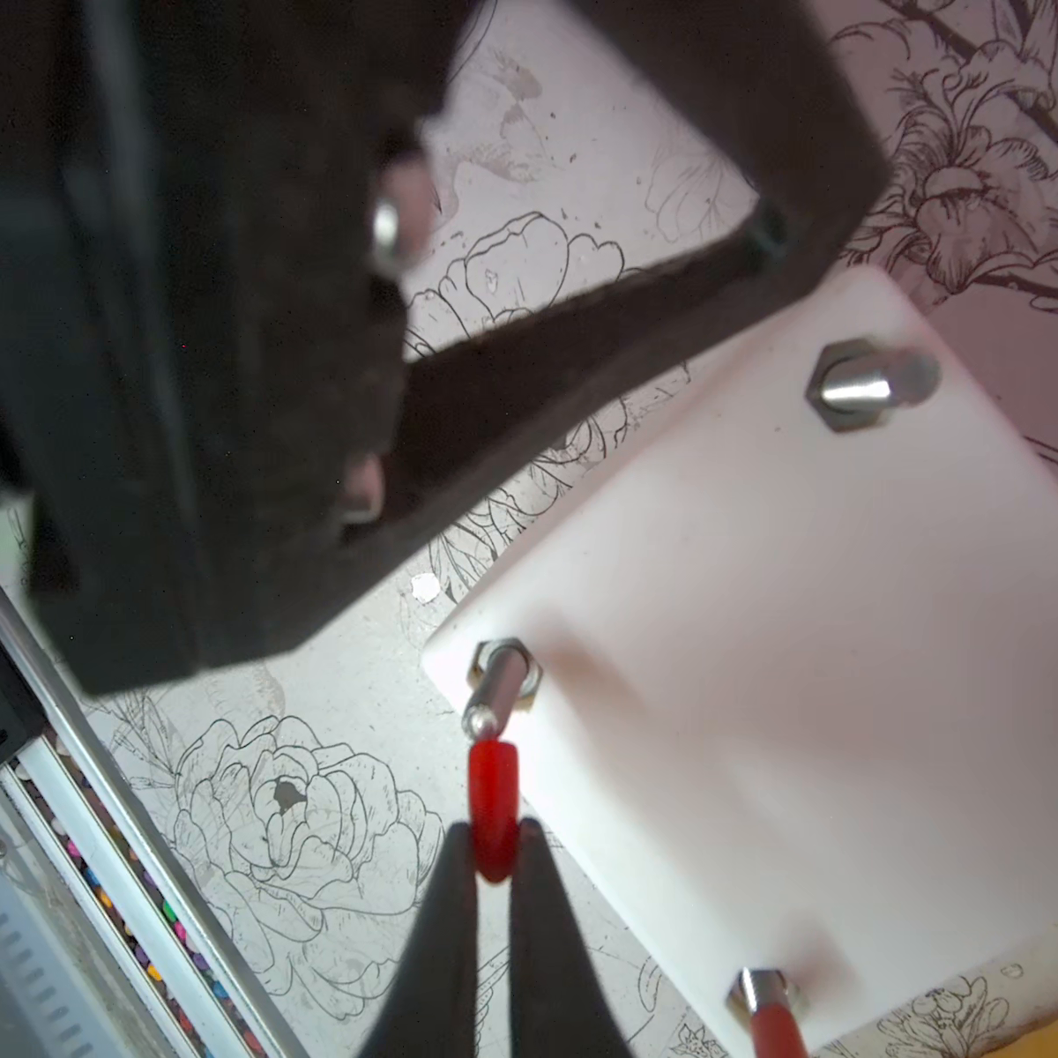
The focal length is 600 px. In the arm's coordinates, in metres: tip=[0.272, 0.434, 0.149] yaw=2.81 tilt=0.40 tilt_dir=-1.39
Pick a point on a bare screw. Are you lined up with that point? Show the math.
Bare screw: pixel (498, 681)
Spot straight below the gripper: (520, 769)
Offset right in the image: about -0.002 m
Offset up in the image: about 0.021 m
Image right, in the arm's axes = (cos(yaw), sin(yaw)) = (cos(2.81), sin(2.81)) = (-0.946, 0.326)
Image up, in the arm's axes = (-sin(yaw), cos(yaw)) = (-0.326, -0.946)
Move = offset right * image right + offset up * image up = -0.002 * (-0.946, 0.326) + 0.021 * (-0.326, -0.946) = (-0.005, -0.021) m
Target = tip + move = (0.272, 0.434) + (-0.005, -0.021) = (0.267, 0.413) m
Distance to move = sqrt((-0.005)^2 + (-0.021)^2) = 0.022 m
Lined up (within 0.02 m)? 0.022 >= 0.02, so no
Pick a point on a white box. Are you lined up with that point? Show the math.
White box: pixel (851, 642)
Spot straight below the gripper: (520, 769)
Offset right in the image: about 0.059 m
Offset up in the image: about 0.030 m
Image right, in the arm's axes = (cos(yaw), sin(yaw)) = (cos(2.81), sin(2.81)) = (-0.946, 0.326)
Image up, in the arm's axes = (-sin(yaw), cos(yaw)) = (-0.326, -0.946)
Move = offset right * image right + offset up * image up = 0.059 * (-0.946, 0.326) + 0.030 * (-0.326, -0.946) = (-0.066, -0.009) m
Target = tip + move = (0.272, 0.434) + (-0.066, -0.009) = (0.206, 0.425) m
Distance to move = sqrt((-0.066)^2 + (-0.009)^2) = 0.067 m
Lined up (within 0.02 m)? 0.067 >= 0.02, so no
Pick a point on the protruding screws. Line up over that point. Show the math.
Protruding screws: pixel (868, 380)
Spot straight below the gripper: (520, 769)
Offset right in the image: about 0.057 m
Offset up in the image: about 0.071 m
Image right, in the arm's axes = (cos(yaw), sin(yaw)) = (cos(2.81), sin(2.81)) = (-0.946, 0.326)
Image up, in the arm's axes = (-sin(yaw), cos(yaw)) = (-0.326, -0.946)
Move = offset right * image right + offset up * image up = 0.057 * (-0.946, 0.326) + 0.071 * (-0.326, -0.946) = (-0.077, -0.049) m
Target = tip + move = (0.272, 0.434) + (-0.077, -0.049) = (0.195, 0.385) m
Distance to move = sqrt((-0.077)^2 + (-0.049)^2) = 0.091 m
Lined up to begin with (within 0.02 m)? 0.091 >= 0.02, so no
